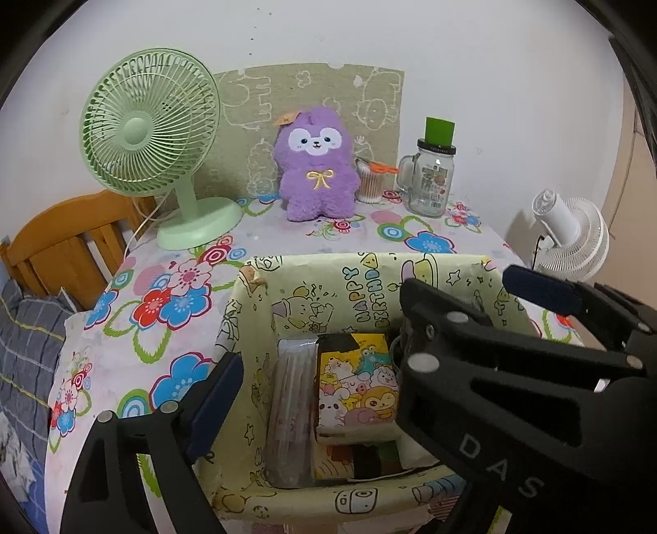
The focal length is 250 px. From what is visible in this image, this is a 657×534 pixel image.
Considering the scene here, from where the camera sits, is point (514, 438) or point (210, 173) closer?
point (514, 438)

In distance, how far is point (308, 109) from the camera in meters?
0.398

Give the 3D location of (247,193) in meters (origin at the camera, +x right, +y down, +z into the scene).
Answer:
(-0.181, -0.202, 0.497)

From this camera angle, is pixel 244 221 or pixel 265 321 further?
pixel 244 221

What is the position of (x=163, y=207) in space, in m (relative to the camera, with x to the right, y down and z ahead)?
(-0.387, -0.183, 0.467)

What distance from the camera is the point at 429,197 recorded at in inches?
16.04

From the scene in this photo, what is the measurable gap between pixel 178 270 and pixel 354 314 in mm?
269

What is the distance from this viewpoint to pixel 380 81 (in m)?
0.369

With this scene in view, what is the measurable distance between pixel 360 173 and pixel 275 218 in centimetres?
17.7

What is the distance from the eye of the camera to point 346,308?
19.5cm

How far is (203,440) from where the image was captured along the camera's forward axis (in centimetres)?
6.6

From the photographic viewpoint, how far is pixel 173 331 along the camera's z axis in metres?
0.238

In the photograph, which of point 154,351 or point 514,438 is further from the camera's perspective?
point 154,351

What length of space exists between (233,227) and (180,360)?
257mm

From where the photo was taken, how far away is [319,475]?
11.8cm

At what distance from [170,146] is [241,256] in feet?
0.607

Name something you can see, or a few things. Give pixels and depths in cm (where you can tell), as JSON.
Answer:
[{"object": "green desk fan", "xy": [151, 136], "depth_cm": 20.3}, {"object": "wooden headboard", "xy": [66, 242]}, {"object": "green lid", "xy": [439, 132], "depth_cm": 33.5}, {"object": "white fan", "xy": [570, 234]}, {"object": "purple plush toy", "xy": [316, 164], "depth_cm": 36.9}, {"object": "cartoon-printed pack", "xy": [357, 377], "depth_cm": 14.1}]

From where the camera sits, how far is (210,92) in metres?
0.213
